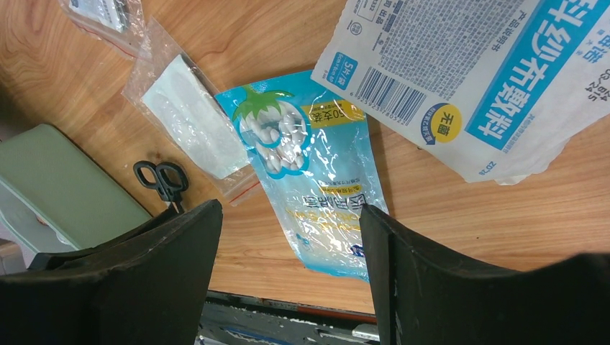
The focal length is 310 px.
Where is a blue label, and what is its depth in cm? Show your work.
Position in the image: (344, 65)
Opposite edges: (334, 84), (347, 57)
Size in pixels = √((347 - 334)² + (84 - 57)²) = 30 px
Actual size ≈ 1.4 cm
Distance = focal length · actual size / size in pixels = 310 · 1.4 / 30 = 14.5 cm
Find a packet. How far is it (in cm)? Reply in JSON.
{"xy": [301, 127], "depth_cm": 17.7}
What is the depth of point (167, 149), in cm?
28.6
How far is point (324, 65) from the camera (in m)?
0.142
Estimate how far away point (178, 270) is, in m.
0.098
